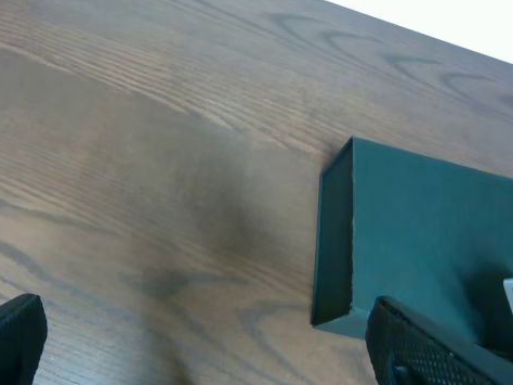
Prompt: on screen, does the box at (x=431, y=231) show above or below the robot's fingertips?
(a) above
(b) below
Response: (a) above

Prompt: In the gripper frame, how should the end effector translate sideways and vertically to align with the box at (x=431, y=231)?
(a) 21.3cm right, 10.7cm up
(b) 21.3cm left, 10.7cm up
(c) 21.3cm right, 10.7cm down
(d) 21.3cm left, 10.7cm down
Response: (c) 21.3cm right, 10.7cm down

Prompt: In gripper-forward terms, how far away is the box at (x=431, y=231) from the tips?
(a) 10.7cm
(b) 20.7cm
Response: (b) 20.7cm

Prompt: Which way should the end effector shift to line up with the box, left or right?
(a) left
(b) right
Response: (b) right

